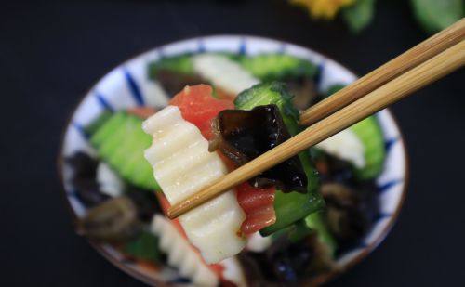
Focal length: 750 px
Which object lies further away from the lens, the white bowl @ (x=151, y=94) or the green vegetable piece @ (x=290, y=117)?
Probably the white bowl.
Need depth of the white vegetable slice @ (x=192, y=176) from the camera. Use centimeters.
The white vegetable slice @ (x=192, y=176) sits about 27.1 cm away.
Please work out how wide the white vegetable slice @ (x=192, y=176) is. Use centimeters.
Close to 2.3 cm.
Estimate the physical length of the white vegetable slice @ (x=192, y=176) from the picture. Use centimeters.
My estimate is 5.8 cm.
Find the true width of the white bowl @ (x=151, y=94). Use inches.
Around 6.9 in across.
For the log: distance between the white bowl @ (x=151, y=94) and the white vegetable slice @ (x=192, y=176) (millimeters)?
157 mm or so.
